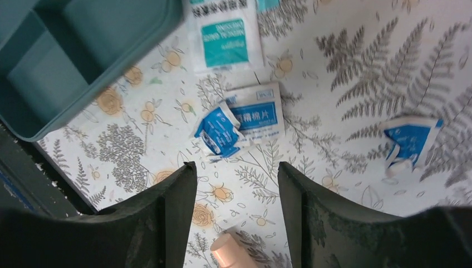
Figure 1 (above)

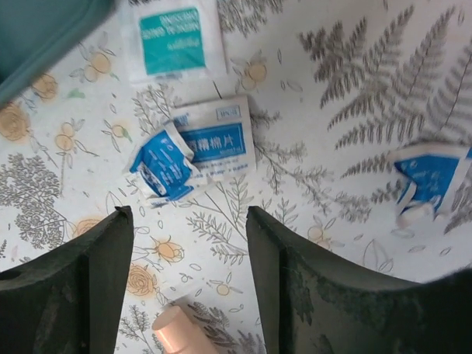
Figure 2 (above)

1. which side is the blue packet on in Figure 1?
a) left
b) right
b) right
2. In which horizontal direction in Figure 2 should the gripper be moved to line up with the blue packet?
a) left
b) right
b) right
